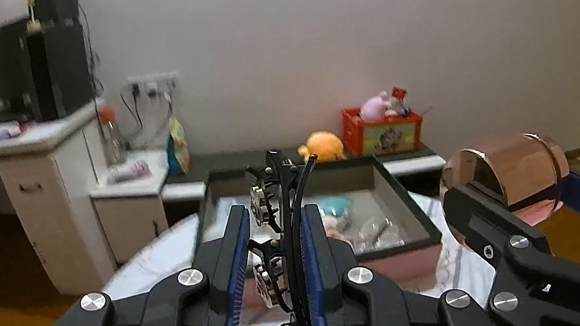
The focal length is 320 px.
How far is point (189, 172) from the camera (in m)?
1.332
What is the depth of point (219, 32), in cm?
133.3
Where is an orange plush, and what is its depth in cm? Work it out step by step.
Location: (323, 144)
Endpoints: (301, 146), (343, 146)
Apparent span = 343 − 301 = 42 px
Actual span ≈ 16.5 cm
Depth = focal length × actual span ÷ apparent span = 320 × 16.5 ÷ 42 = 125.7 cm
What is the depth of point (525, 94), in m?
1.582
